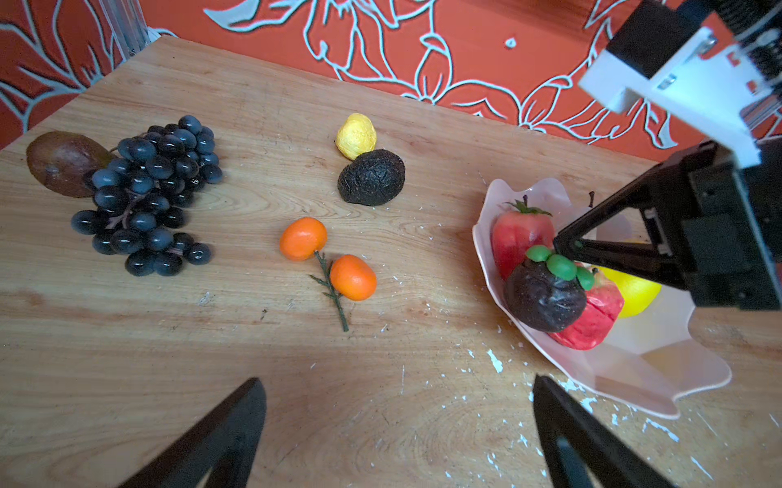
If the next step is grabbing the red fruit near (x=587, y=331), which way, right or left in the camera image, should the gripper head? Right
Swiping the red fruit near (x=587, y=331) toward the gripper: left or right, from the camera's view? Left
